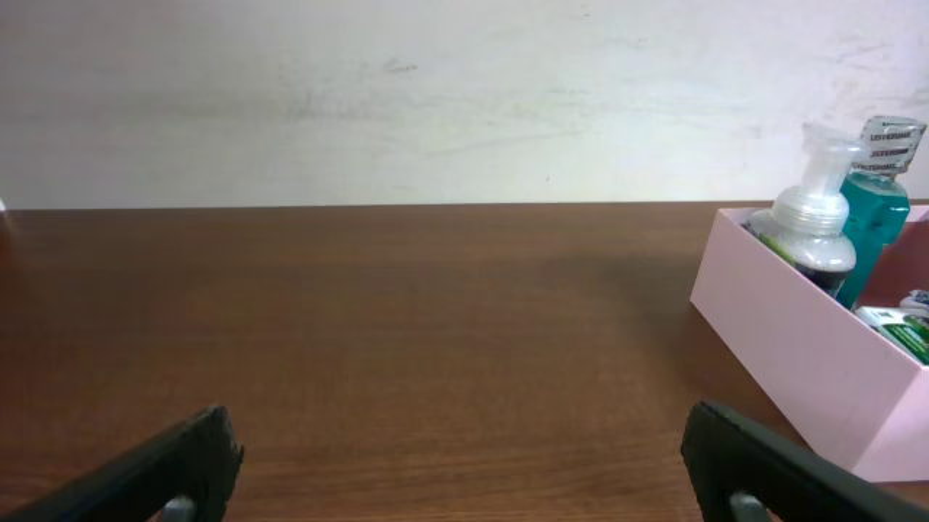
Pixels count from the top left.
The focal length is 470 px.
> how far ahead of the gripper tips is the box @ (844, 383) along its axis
14.3 cm
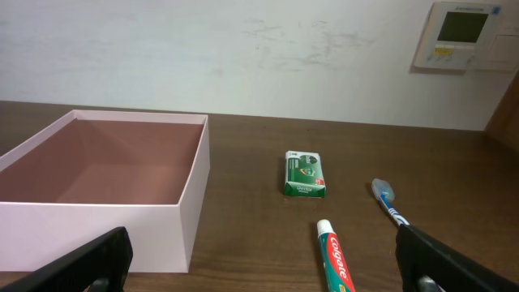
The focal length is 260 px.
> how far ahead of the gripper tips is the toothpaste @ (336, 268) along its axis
11.3 cm
